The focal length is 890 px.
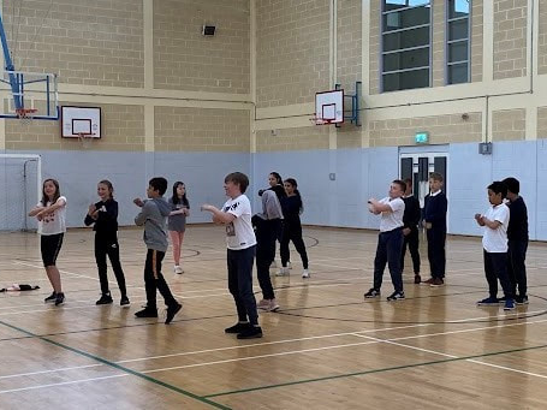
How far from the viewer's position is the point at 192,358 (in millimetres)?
7597

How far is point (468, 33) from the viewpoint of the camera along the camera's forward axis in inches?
922

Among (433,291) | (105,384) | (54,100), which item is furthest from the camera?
(54,100)

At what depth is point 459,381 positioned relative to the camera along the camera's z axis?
667 cm

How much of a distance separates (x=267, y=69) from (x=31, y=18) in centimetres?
798

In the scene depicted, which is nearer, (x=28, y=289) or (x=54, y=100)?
(x=28, y=289)

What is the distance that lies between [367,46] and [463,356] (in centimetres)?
1974

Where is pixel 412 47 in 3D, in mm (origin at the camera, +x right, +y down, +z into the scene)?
(3938, -4447, 24975)

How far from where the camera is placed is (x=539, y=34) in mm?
21624

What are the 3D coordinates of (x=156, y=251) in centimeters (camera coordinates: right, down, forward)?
(-127, 51, 967)

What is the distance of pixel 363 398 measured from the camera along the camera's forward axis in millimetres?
6187

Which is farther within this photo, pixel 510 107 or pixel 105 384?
pixel 510 107

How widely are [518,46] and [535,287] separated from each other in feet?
36.2

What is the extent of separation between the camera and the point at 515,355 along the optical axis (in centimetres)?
770

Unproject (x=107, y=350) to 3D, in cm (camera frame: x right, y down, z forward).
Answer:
(-149, 131, 801)

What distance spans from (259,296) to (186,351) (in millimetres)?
3965

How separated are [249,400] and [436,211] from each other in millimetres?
7713

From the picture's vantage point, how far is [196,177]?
30.0m

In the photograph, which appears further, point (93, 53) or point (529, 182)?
point (93, 53)

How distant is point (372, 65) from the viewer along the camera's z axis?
86.6ft

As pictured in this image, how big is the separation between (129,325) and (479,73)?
633 inches

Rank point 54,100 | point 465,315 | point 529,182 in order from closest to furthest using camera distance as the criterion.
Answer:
point 465,315, point 529,182, point 54,100

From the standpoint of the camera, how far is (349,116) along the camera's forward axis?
89.2ft
